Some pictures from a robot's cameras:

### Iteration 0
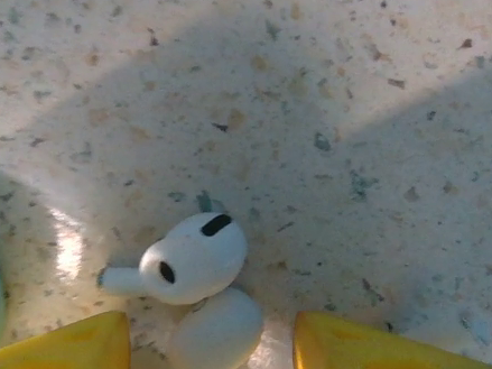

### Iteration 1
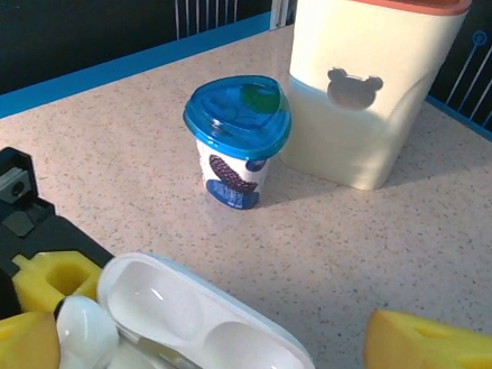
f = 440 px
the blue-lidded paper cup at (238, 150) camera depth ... 370 mm
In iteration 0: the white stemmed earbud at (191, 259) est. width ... 14 mm
